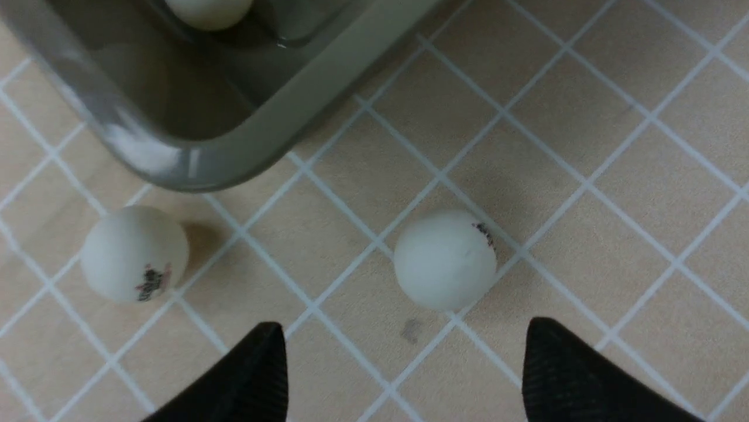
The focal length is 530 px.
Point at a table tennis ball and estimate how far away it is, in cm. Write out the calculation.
Pixel: (133, 254)
Opposite edges: (114, 212), (155, 296)
Size in the image = sqrt((155 - 114)**2 + (296 - 212)**2) = 93 px
Actual size ~ 3.6 cm
Depth = focal length * actual size / size in the image = 530 * 3.6 / 93 = 20.5 cm
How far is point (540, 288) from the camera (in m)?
0.216
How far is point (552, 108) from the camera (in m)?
0.226
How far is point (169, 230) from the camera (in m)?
0.211
